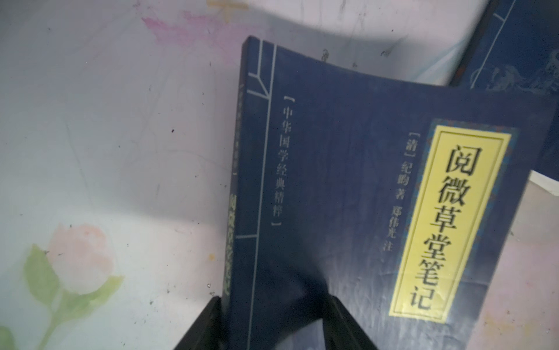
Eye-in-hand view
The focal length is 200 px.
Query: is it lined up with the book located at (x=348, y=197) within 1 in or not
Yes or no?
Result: No.
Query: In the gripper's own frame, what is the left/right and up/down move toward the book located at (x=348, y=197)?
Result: To center the book located at (x=348, y=197) on the tool axis, the gripper moves 3.5 cm right and 4.2 cm up.
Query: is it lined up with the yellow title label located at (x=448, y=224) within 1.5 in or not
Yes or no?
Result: No.
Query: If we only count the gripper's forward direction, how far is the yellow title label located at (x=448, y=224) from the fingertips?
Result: Counting only the direction the gripper points, the yellow title label located at (x=448, y=224) is ahead of the jaw tips by 1.4 cm.
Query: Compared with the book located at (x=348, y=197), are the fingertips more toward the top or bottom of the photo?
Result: The fingertips are closer to the bottom edge than the book located at (x=348, y=197).
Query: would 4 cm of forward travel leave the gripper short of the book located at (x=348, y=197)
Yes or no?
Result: No.
